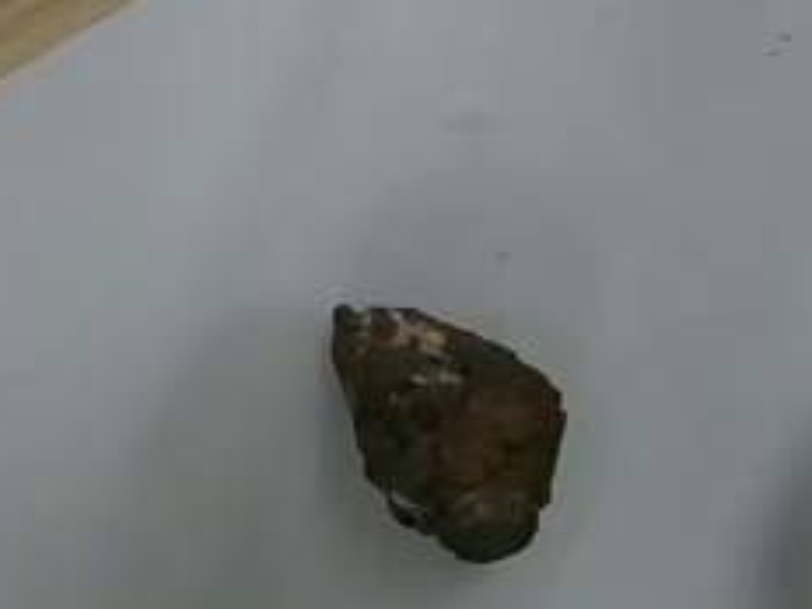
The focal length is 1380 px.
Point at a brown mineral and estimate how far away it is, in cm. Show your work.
Pixel: (456, 421)
Endpoints: (347, 397), (551, 479)
Apparent span = √((551 - 347)² + (479 - 397)²) = 220 px
Real span ≈ 2.0 cm
Distance from the camera = focal length × real span / apparent span = 1380 × 2.0 / 220 = 12.5 cm
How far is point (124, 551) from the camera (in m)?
0.140
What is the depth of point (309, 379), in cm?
13.7
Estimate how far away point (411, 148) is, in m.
0.131
